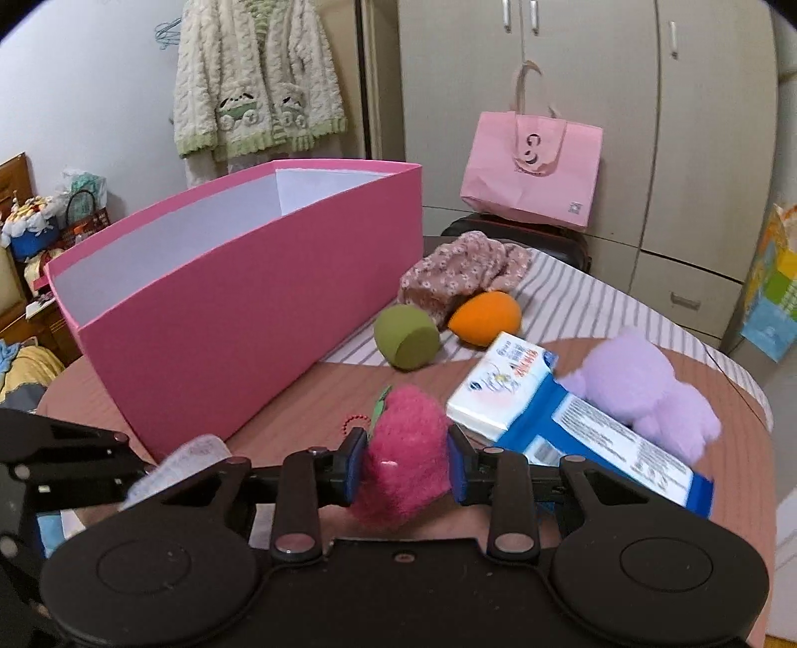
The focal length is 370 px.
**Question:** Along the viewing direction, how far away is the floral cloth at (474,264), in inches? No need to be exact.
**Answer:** 10 inches

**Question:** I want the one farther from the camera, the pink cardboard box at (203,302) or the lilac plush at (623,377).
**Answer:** the lilac plush

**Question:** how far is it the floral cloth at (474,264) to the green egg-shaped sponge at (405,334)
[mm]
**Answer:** 70 millimeters

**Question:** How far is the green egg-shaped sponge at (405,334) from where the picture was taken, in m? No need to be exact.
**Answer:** 0.23 meters

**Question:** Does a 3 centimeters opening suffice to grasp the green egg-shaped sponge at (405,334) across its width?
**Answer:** nope

